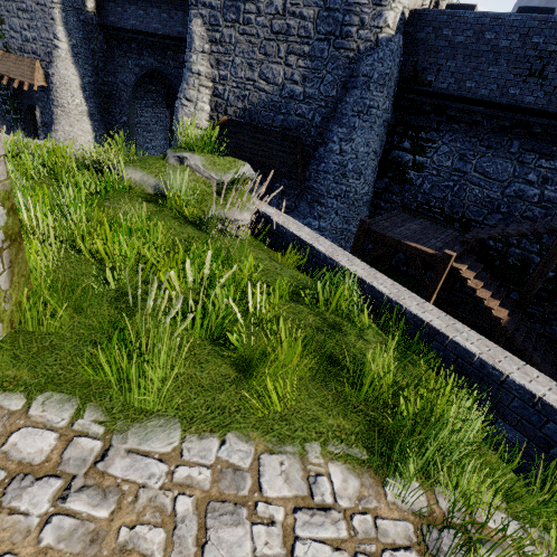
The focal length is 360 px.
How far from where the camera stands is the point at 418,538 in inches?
95.0

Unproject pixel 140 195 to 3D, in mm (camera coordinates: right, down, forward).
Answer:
(-2747, -1628, 7037)

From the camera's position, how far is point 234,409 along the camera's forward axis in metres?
3.05

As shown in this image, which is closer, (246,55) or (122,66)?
(246,55)

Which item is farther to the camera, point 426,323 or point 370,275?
point 370,275

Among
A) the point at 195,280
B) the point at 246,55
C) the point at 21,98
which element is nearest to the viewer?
the point at 195,280

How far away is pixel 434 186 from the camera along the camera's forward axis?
16305 mm

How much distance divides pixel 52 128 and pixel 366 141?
22118 mm

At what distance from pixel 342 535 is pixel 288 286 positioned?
9.48 feet

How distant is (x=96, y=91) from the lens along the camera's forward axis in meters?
25.0

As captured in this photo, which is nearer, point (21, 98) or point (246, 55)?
point (246, 55)

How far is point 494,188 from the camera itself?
1496 centimetres

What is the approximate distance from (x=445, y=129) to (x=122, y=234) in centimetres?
1479

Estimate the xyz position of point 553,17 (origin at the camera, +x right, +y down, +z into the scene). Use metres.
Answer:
(8.74, -8.30, 12.42)

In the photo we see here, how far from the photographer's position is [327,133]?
16.1m

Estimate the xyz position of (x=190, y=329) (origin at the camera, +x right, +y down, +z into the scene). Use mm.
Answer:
(-970, 569, 3855)

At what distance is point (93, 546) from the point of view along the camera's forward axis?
196 cm

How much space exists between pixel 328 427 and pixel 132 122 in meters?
27.9

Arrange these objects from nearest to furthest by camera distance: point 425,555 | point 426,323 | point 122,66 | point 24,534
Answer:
point 24,534 < point 425,555 < point 426,323 < point 122,66

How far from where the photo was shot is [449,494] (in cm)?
266

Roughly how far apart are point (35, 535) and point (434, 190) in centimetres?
1742

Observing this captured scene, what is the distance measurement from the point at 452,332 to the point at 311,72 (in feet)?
47.0

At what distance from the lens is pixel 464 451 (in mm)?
2839
